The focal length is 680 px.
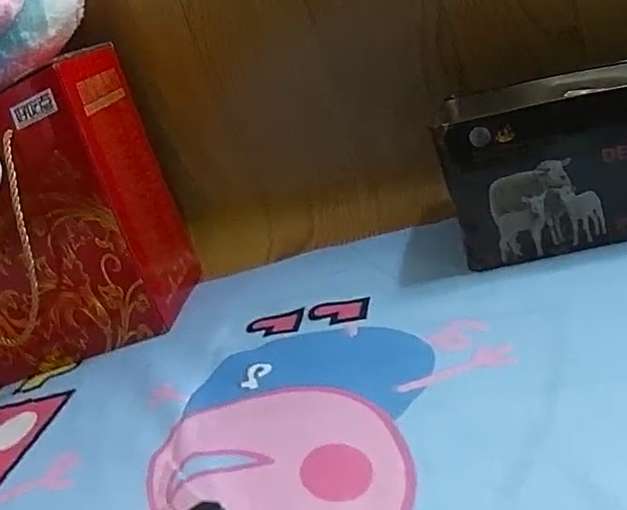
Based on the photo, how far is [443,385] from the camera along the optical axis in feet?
0.889

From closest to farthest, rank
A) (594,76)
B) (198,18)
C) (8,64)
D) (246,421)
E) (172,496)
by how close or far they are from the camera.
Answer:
(172,496), (246,421), (8,64), (594,76), (198,18)

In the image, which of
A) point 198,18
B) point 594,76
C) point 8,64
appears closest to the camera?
point 8,64

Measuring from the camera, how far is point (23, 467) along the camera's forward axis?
34.1 cm

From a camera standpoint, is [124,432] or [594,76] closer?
[124,432]

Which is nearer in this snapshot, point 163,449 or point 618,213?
point 163,449

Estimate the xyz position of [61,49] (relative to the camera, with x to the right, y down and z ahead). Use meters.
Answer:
(-0.181, -0.147, 0.438)

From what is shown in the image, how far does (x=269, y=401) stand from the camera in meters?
0.310

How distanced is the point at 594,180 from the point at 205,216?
30.8 cm

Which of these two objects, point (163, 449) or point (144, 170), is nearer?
point (163, 449)

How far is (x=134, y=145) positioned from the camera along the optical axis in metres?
0.473

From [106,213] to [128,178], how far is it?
39 mm

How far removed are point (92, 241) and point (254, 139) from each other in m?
0.144

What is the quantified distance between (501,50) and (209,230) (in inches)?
10.25

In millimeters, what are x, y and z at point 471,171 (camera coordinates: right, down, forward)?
(81, -45, 345)

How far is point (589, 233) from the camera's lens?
0.340 metres

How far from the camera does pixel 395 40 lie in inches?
17.78

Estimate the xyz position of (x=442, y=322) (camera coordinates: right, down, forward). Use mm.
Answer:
(63, 33, 322)

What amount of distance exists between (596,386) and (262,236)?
33.7 cm

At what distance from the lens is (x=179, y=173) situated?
1.710 feet

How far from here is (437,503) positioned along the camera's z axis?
210mm

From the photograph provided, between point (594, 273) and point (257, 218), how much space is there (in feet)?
0.930

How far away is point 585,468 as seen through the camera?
0.646 feet
